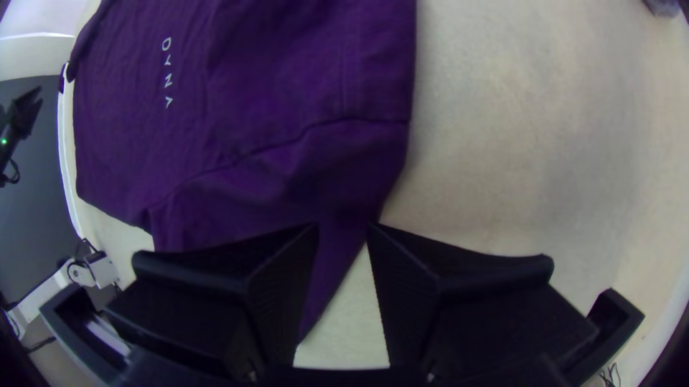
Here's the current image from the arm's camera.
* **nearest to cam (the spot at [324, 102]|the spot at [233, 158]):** spot at [324, 102]
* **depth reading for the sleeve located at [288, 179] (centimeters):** 11
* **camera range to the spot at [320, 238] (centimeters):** 12
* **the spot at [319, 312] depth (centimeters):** 14
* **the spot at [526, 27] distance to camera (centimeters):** 8
